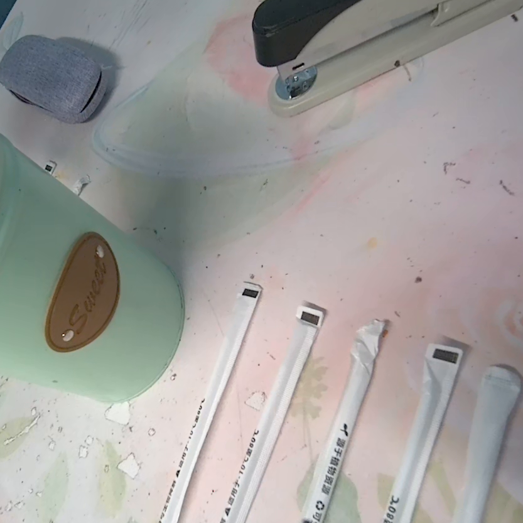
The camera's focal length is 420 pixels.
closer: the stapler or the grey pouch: The stapler
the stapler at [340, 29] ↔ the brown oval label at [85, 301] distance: 20.8 centimeters
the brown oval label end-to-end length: 5.7 centimeters
